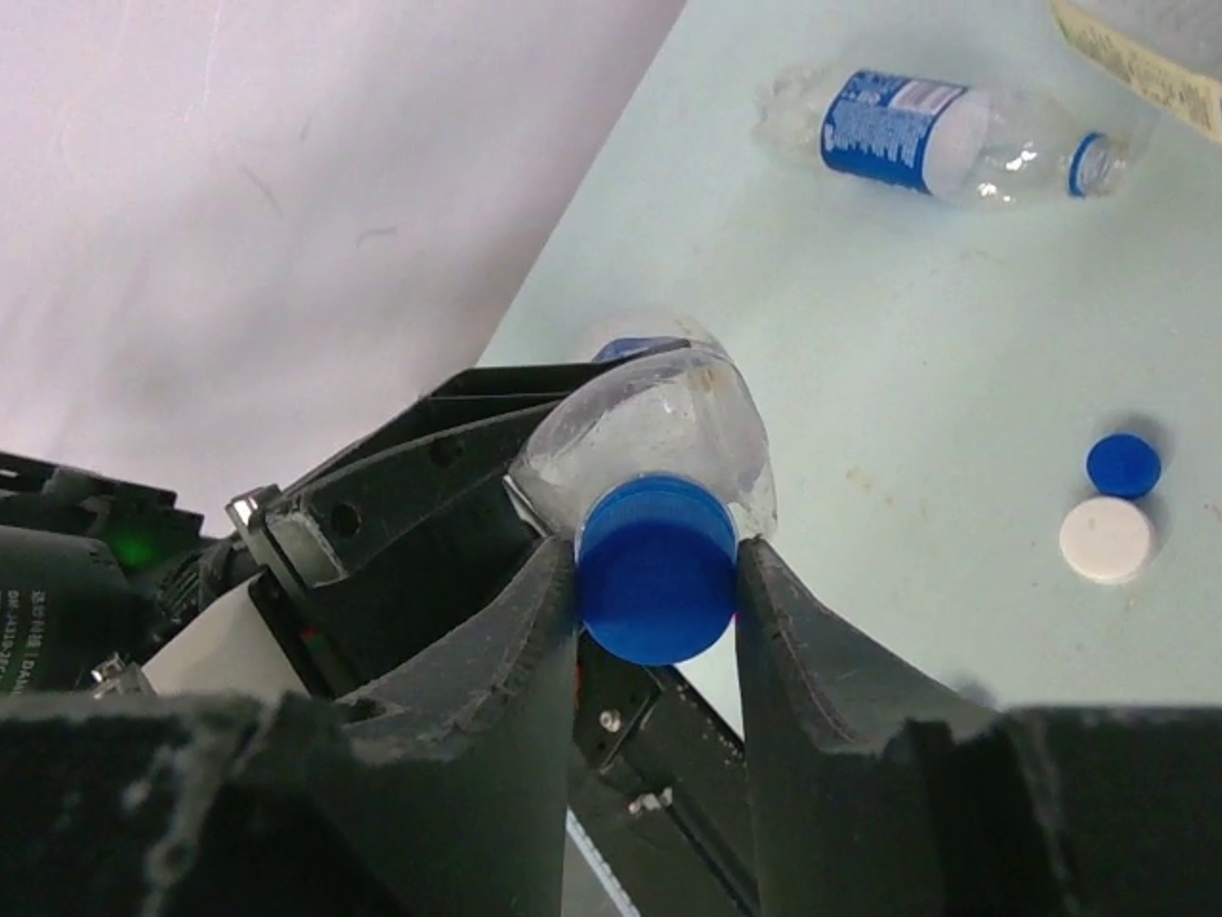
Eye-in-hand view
For the bottle at [984, 148], the width is 61 mm.
Taking depth into account, the bottle at [984, 148] and the white cap at [1108, 533] are 210 mm apart.
Measured from the camera, the farther of the white cap at [1108, 533] and the blue cap at [657, 554] is the white cap.
The camera sees the bottle at [984, 148] at a depth of 433 mm.
